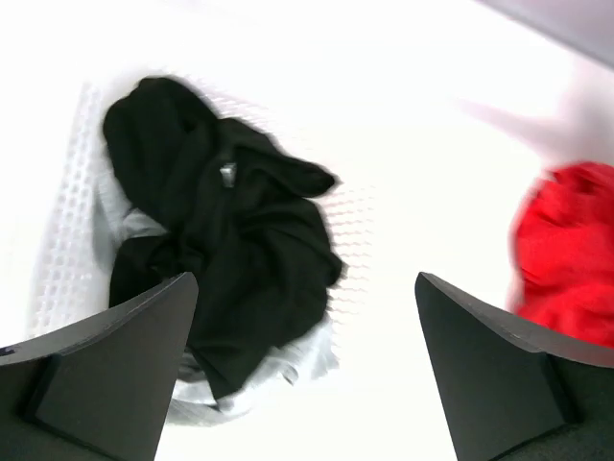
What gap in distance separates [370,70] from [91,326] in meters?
0.45

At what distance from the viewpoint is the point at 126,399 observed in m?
0.09

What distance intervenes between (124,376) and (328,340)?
24.7cm

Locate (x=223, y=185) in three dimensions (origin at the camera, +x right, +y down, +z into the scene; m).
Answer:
(-0.059, -0.035, 0.259)

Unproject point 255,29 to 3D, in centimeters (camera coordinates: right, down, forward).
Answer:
(-5.9, -22.9, 41.4)

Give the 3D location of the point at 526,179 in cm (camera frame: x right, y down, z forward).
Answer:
(31.3, -8.3, 53.8)

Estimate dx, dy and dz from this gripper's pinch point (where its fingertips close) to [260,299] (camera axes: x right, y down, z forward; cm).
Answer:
(-3.2, 2.6, 10.9)

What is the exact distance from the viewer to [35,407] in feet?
0.21

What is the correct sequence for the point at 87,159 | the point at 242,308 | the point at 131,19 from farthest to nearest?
the point at 131,19
the point at 87,159
the point at 242,308

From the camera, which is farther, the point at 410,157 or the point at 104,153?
the point at 410,157

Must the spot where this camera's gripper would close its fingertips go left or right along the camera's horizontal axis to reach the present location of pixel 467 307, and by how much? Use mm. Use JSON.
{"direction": "right", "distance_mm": 45}

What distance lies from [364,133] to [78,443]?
16.69 inches

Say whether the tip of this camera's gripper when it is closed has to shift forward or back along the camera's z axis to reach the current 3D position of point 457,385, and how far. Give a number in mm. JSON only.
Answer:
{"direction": "back", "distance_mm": 40}

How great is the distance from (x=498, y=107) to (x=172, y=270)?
0.50 m

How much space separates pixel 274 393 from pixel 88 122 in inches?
11.76

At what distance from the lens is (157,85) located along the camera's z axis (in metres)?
0.28

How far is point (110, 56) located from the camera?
321mm

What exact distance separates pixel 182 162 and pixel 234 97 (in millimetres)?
112

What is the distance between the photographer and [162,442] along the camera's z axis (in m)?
0.34

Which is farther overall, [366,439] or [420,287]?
[366,439]

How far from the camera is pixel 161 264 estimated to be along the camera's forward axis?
27.4cm

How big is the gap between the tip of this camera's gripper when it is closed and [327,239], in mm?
179

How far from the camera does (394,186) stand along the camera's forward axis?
45.8 centimetres

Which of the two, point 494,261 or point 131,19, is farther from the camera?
point 494,261

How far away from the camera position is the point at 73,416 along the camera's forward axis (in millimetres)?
73

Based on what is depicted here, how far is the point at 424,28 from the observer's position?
1.641 ft

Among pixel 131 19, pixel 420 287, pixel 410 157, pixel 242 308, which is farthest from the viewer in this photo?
pixel 410 157
